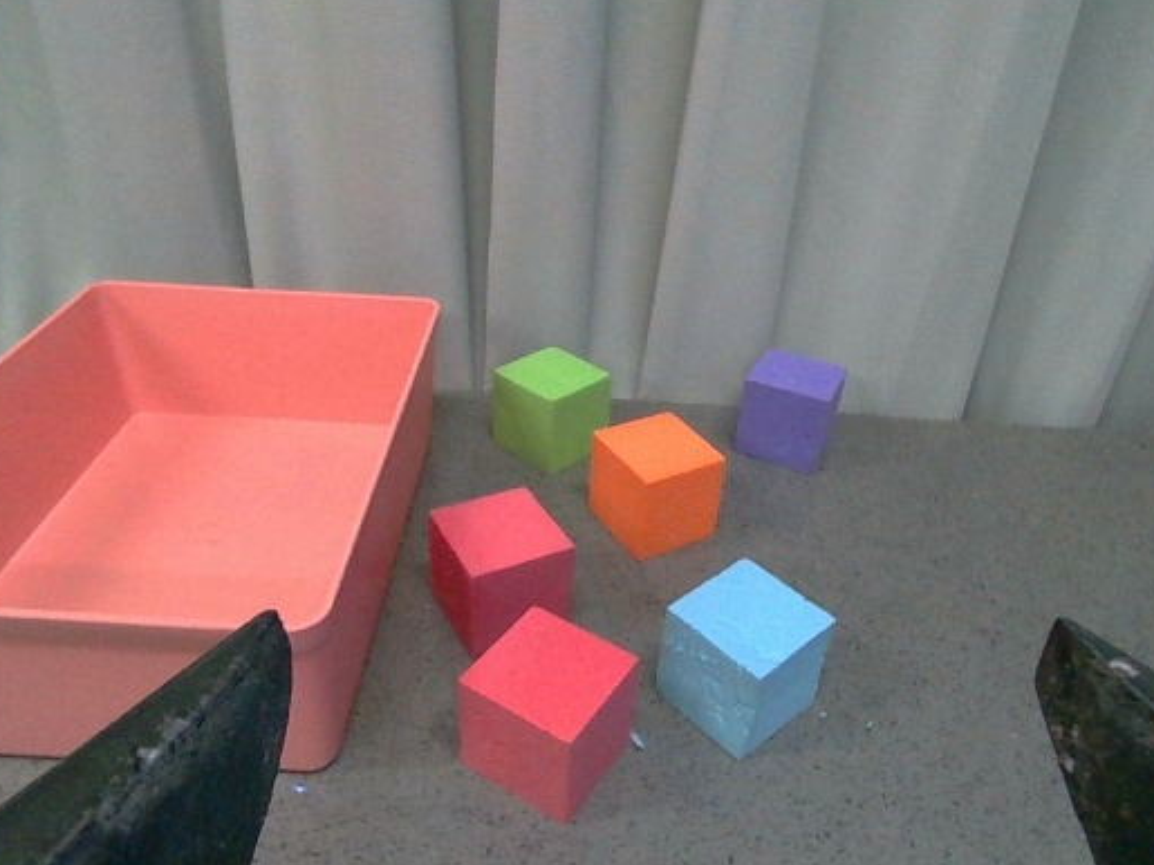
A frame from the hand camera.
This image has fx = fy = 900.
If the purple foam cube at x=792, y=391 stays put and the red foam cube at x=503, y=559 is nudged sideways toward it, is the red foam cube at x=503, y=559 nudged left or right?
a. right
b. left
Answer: a
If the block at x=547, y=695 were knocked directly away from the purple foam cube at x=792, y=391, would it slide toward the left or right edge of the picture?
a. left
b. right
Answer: a
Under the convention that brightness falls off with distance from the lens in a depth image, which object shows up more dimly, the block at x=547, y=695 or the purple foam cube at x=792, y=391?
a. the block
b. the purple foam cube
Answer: b
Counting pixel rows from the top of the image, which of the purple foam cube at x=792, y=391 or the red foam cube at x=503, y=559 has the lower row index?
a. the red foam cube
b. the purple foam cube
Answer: b
